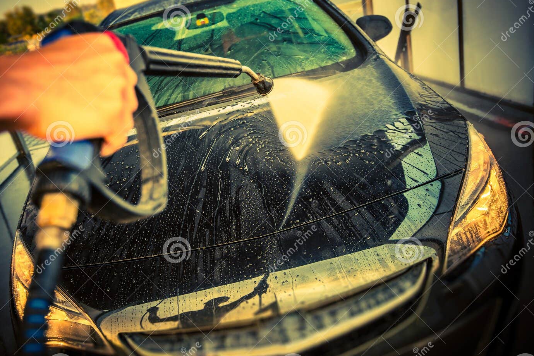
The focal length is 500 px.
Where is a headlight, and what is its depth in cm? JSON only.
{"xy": [478, 202], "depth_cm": 163.3}
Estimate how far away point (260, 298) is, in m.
1.45
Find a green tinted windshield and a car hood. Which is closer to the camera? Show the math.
Green tinted windshield: pixel (244, 40), depth ≈ 259.0 cm
Car hood: pixel (275, 197), depth ≈ 170.6 cm
Comparison: 170.6 < 259.0
Closer to the camera: car hood
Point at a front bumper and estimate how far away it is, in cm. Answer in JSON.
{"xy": [358, 354], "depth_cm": 137.6}
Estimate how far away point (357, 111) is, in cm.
203.1
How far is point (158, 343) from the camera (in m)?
1.46
